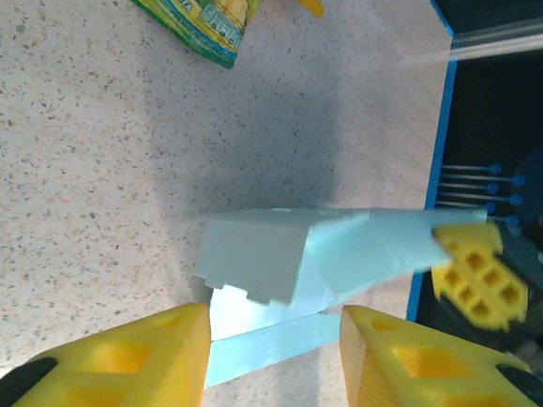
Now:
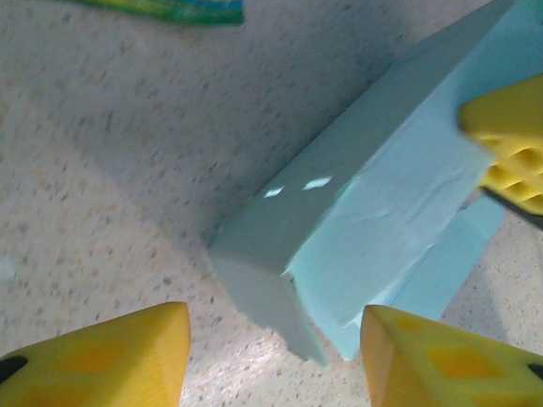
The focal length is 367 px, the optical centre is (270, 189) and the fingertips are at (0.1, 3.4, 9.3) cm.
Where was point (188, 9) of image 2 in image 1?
[200, 41]
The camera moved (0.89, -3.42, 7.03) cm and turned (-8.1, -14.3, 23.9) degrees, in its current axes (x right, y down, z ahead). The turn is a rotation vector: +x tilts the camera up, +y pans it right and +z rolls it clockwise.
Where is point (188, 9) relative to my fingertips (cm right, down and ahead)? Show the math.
Match in image 1: (200, 41)
Lens distortion: small
Without the rotation = (200, 41) rotated by (8.1, 14.3, -23.9) degrees = (222, 9)
Shift in x = 222 - 188 = 34 px
Pixels from centre = 222 - 270 = -48 px
Depth = (focal length * move right - pixels from centre * move ahead) / shift = (367 * 0.89 - (-48) * 7.03) / 34 = (326.63 - (-337.44)) / 34 = 664.07 / 34 = 19.5 cm
Right of the camera = (x - centre x) * depth / focal length = (188 - 270) * 19.5 / 367 = -4.4 cm
Down from the camera = (y - centre y) * depth / focal length = (9 - 189) * 19.5 / 367 = -9.6 cm
Offset = (right, down, depth) - fingertips = (-4.4, -9.6, 19.5) - (0.1, 3.4, 9.3) = (-4.5, -13.0, 10.2) cm
Between the fingers? no
